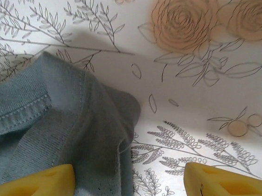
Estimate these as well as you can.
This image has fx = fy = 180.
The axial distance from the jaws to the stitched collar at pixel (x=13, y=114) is 37 mm.
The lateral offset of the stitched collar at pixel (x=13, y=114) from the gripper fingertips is 77 mm to the left.
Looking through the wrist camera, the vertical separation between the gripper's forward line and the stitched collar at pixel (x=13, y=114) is 13 mm up.
